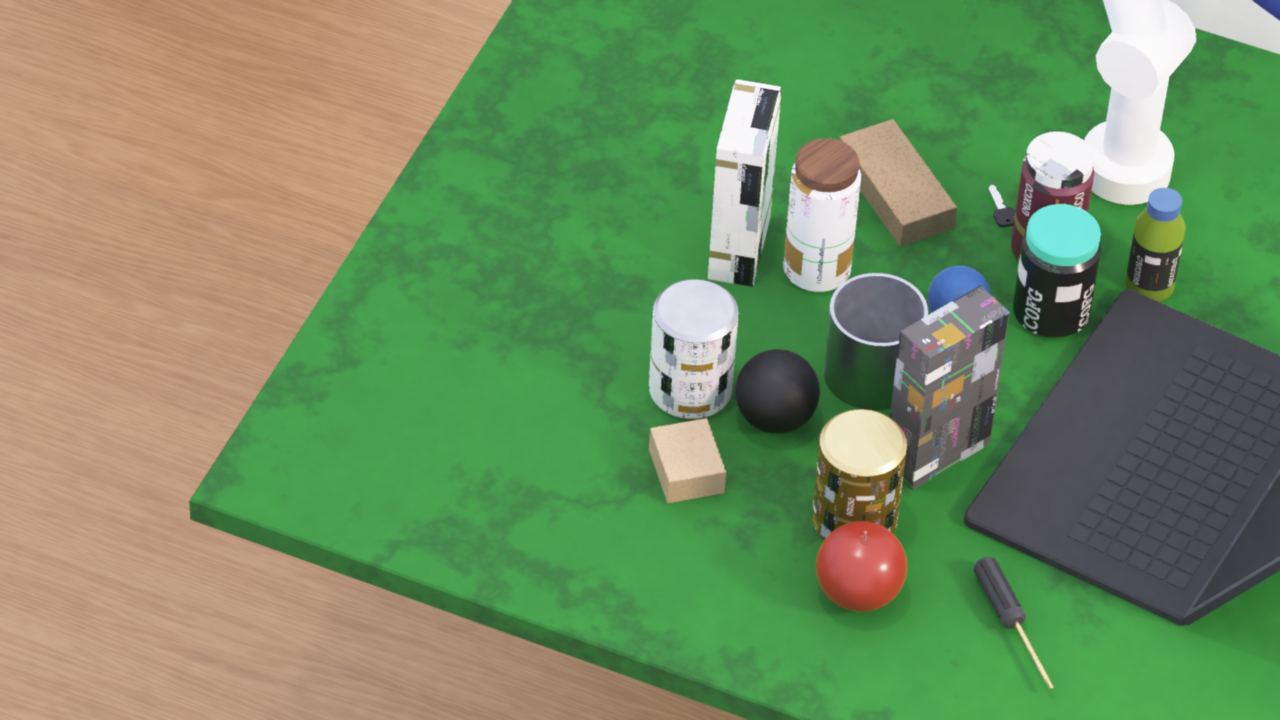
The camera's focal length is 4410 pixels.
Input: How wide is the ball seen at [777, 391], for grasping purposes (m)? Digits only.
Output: 0.07
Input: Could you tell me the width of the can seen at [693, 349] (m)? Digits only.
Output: 0.07
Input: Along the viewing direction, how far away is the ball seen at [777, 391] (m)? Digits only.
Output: 3.84
